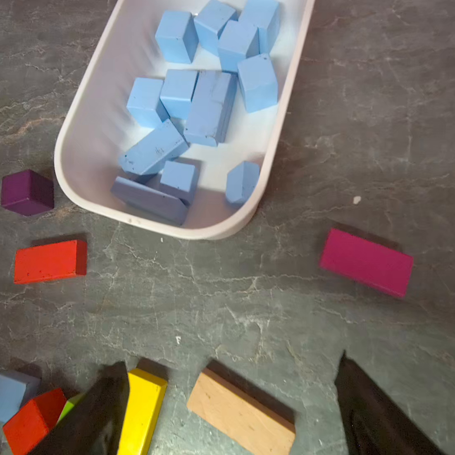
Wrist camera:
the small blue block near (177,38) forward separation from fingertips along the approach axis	245 mm
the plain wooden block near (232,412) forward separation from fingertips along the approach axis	56 mm
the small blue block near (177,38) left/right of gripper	left
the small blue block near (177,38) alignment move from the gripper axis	left: 51 mm; up: 115 mm
